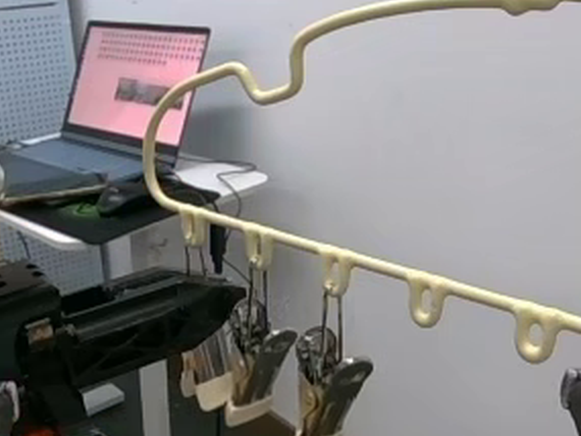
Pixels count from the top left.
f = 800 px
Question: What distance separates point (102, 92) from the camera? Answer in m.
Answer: 1.484

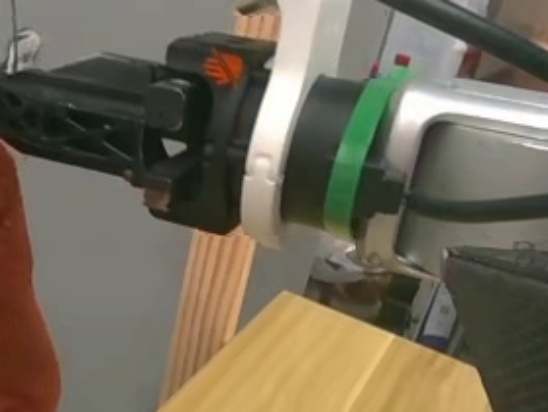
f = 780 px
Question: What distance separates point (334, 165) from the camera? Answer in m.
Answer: 0.214

